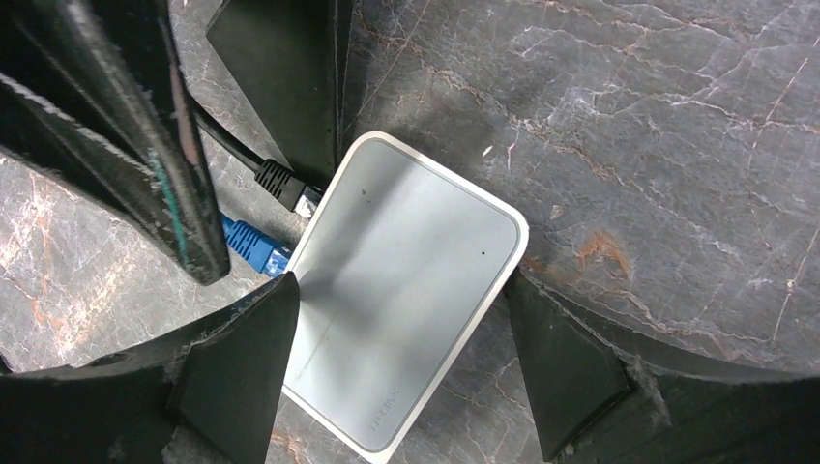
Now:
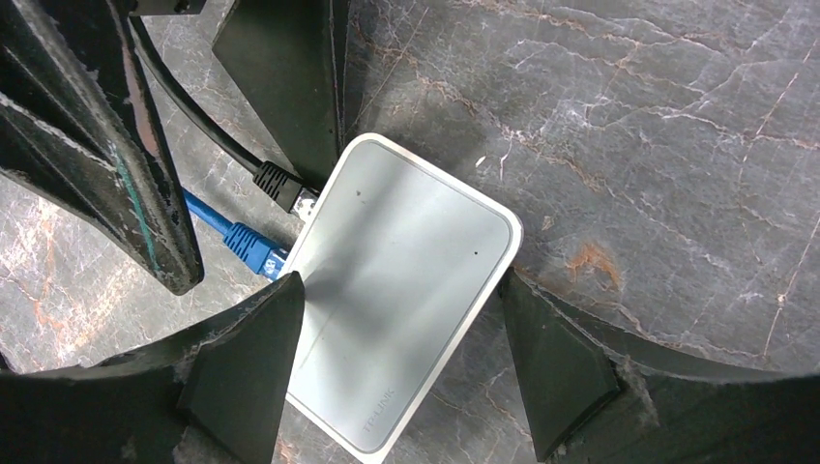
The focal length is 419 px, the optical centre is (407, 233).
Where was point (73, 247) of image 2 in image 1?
[71, 244]
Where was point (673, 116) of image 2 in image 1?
[682, 103]
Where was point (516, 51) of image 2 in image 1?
[523, 39]
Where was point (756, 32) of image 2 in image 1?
[766, 17]
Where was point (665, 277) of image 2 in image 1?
[675, 265]
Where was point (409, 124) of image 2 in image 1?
[414, 114]
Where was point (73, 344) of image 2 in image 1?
[73, 342]
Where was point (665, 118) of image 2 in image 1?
[674, 105]
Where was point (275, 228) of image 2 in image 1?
[277, 226]
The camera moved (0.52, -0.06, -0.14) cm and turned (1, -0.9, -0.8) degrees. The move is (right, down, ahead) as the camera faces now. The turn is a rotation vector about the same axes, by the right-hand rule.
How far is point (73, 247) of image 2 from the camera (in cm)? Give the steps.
In image 1: (71, 244)
Lens distortion: small
Corrected for the turn = (71, 244) rotated by (-1, 0.9, 0.8) degrees = (81, 247)
Shift in x = 81 − 73 = 8 px, too small to triangulate
Depth ≈ 22.3 cm
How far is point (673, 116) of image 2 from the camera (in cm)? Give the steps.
In image 1: (682, 103)
Lens distortion: small
Corrected for the turn = (682, 103) rotated by (-1, 0.9, 0.8) degrees = (692, 114)
Shift in x = 692 − 673 = 19 px
Pixels from centre = 692 − 407 = 285 px
Depth = (focal length × move right − pixels from centre × move ahead) ÷ shift = (419 × 0.52 − 285 × (-0.14)) ÷ 19 = (217.88 − (-39.9)) ÷ 19 = 257.78 ÷ 19 = 13.6 cm
